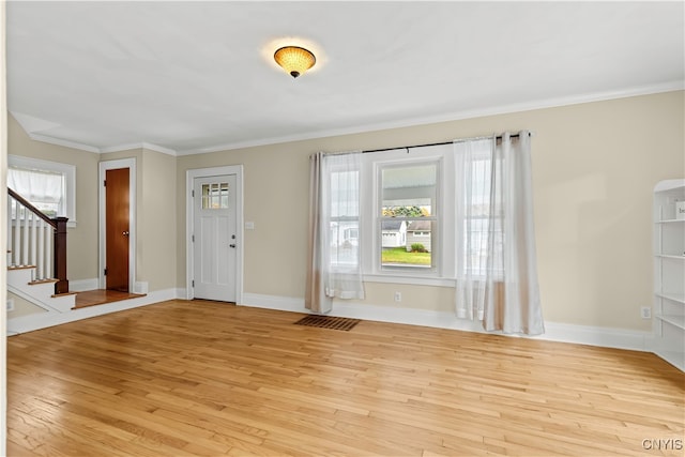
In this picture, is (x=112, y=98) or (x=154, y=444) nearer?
(x=154, y=444)

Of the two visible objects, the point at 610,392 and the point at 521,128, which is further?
the point at 521,128

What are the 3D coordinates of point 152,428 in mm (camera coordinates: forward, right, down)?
(1976, -1126, 1186)

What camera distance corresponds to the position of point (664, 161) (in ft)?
10.6

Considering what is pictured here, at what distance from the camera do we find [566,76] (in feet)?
9.91

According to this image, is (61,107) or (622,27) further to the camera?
(61,107)

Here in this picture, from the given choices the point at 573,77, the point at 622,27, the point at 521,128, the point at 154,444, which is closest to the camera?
the point at 154,444

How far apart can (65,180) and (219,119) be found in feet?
10.2

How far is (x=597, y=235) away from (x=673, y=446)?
2.09m

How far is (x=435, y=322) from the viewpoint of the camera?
409 cm

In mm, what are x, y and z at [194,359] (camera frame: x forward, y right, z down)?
(3070, -1365, 1202)

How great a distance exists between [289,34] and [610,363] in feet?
12.5

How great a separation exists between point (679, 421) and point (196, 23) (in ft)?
13.2

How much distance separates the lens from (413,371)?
280 centimetres

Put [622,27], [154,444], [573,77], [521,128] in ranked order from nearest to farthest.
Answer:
[154,444] → [622,27] → [573,77] → [521,128]

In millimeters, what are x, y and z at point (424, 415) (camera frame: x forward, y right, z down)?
(2129, 523, 1196)

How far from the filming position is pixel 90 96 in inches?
137

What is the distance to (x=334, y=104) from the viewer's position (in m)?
3.69

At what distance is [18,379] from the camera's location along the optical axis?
2.63m

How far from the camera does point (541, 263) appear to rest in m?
3.61

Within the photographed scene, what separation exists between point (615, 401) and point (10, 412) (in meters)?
4.02

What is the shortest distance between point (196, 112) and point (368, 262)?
2.82 meters

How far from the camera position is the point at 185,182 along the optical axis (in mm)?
5781
